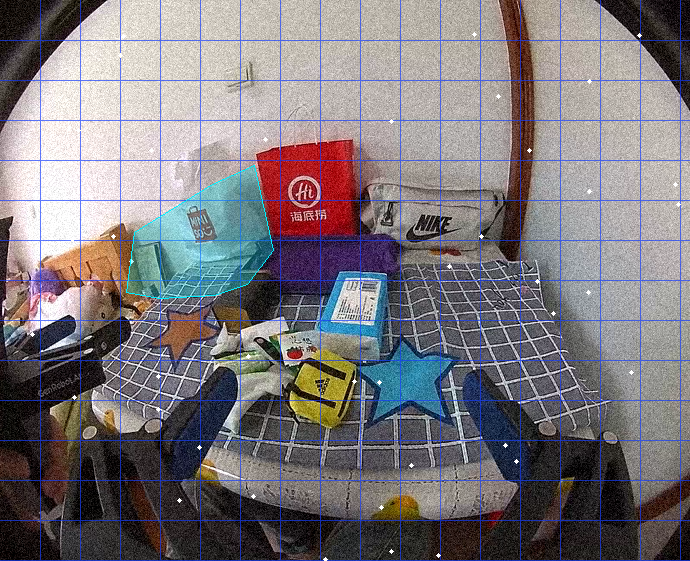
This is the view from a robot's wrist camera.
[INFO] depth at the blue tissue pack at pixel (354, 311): 15.9 inches.
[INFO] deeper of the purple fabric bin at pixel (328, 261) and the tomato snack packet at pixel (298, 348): The purple fabric bin.
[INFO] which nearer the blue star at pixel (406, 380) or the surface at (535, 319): The blue star at pixel (406, 380).
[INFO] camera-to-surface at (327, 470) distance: 10.3 inches.
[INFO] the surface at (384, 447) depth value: 10.9 inches.
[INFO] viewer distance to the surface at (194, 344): 17.1 inches.
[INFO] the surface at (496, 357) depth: 14.7 inches.
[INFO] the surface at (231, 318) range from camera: 17.5 inches.
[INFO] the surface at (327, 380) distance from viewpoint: 13.6 inches.
